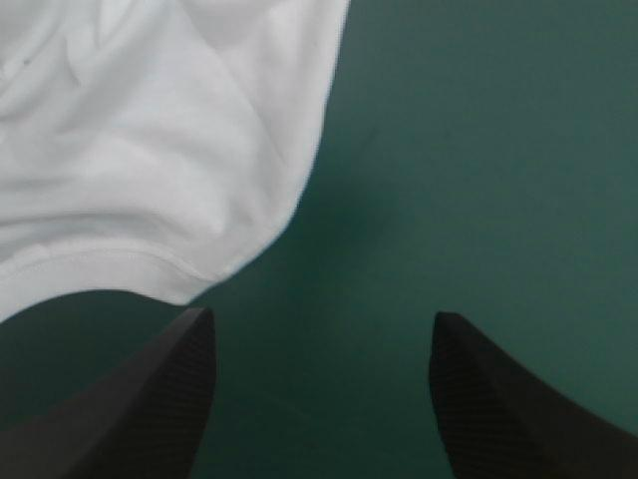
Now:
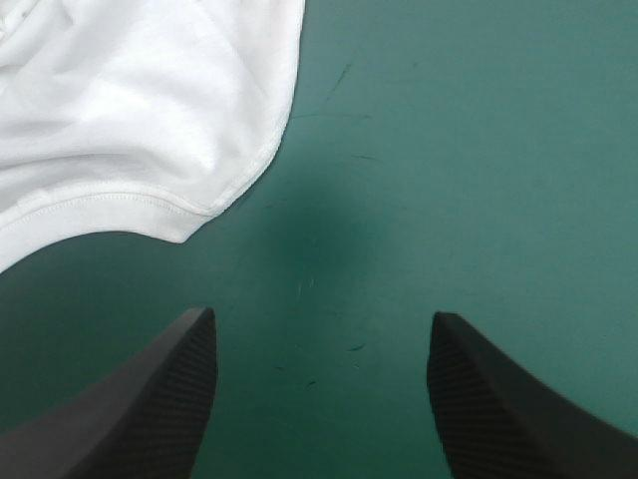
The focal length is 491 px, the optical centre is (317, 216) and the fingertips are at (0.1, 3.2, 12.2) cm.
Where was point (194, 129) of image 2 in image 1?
[205, 190]
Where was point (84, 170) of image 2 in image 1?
[85, 226]
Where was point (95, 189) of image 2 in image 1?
[96, 246]
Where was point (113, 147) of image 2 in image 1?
[116, 206]
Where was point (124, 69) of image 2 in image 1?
[132, 124]
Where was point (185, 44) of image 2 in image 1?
[201, 101]
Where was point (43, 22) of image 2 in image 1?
[46, 75]
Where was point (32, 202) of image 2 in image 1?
[29, 256]
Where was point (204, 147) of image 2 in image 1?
[215, 209]
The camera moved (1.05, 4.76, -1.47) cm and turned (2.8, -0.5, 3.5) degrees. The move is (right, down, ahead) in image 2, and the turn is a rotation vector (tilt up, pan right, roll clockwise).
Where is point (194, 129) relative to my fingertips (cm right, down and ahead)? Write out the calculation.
In image 1: (205, 190)
Lens distortion: small
With the camera's turn undone = (205, 190) rotated by (-2.8, 0.5, -3.5) degrees = (209, 221)
Disparity in y = 221 − 129 = 92 px
Pixels from centre = 221 − 216 = 5 px
Depth = (focal length × move down − pixels from centre × move ahead) ÷ disparity = (491 × 4.76 − 5 × (-1.47)) ÷ 92 = (2337.16 − (-7.35)) ÷ 92 = 2344.51 ÷ 92 = 25.5 cm
Right of the camera = (x − centre x) × depth ÷ focal length = (194 − 317) × 25.5 ÷ 491 = -6.4 cm
Down from the camera = (y − centre y) × depth ÷ focal length = (129 − 216) × 25.5 ÷ 491 = -4.5 cm
From the fingertips = (right, down, depth) − fingertips = (-6.4, -4.5, 25.5) − (0.1, 3.2, 12.2) = (-6.5, -7.7, 13.3) cm
If I closed now, would that point be between the fingertips? no
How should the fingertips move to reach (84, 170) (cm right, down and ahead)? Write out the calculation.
In image 1: (85, 226)
Lens distortion: small
With the camera's turn undone = (85, 226) rotated by (-2.8, 0.5, -3.5) degrees = (91, 264)
Disparity in y = 264 − 170 = 94 px
Pixels from centre = 264 − 216 = 48 px
Depth = (focal length × move down − pixels from centre × move ahead) ÷ disparity = (491 × 4.76 − 48 × (-1.47)) ÷ 94 = (2337.16 − (-70.56)) ÷ 94 = 2407.72 ÷ 94 = 25.6 cm
Right of the camera = (x − centre x) × depth ÷ focal length = (84 − 317) × 25.6 ÷ 491 = -12.1 cm
Down from the camera = (y − centre y) × depth ÷ focal length = (170 − 216) × 25.6 ÷ 491 = -2.4 cm
From the fingertips = (right, down, depth) − fingertips = (-12.1, -2.4, 25.6) − (0.1, 3.2, 12.2) = (-12.2, -5.6, 13.4) cm
If I closed now, would that point be between the fingertips? no
